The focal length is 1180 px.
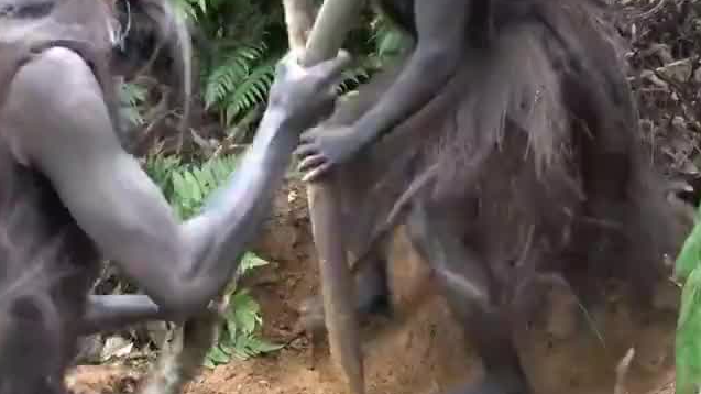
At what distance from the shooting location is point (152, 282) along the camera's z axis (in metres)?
1.98

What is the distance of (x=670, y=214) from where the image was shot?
340cm

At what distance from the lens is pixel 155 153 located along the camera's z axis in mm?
3589

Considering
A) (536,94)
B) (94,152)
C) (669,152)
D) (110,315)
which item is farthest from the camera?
(669,152)

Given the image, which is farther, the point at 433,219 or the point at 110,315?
the point at 433,219

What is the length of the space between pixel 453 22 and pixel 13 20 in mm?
1318

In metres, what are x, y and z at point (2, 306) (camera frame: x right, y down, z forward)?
(-0.57, 0.18, 1.97)

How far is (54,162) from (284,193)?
2028 millimetres

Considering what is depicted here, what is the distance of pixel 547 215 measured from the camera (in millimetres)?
3212

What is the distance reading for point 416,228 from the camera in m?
3.29

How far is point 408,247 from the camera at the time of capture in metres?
3.79

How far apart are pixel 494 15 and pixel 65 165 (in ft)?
5.09

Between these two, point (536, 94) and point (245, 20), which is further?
point (245, 20)

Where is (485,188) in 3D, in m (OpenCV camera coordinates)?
(0.37, -0.02, 3.20)

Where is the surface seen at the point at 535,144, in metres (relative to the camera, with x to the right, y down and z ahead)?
(0.48, -0.14, 3.07)

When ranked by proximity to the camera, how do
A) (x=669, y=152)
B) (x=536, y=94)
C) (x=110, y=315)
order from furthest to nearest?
(x=669, y=152), (x=536, y=94), (x=110, y=315)

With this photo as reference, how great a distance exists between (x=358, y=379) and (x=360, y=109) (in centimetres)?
75

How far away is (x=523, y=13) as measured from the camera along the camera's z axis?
313 centimetres

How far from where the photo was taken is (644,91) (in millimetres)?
3736

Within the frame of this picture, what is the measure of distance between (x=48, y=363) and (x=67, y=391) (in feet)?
1.07

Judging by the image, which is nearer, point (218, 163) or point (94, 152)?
point (94, 152)

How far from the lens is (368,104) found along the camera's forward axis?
335 centimetres

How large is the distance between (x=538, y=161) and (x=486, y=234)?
0.92ft
